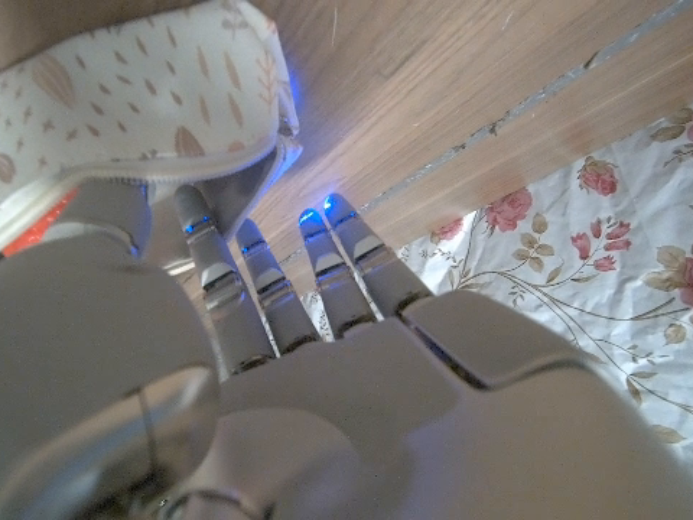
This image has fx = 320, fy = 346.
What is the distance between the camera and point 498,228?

The camera is 0.517 m from point 498,228.

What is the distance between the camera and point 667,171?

The camera is 0.411 m from point 667,171.

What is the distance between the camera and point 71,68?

The camera is 0.087 m from point 71,68.

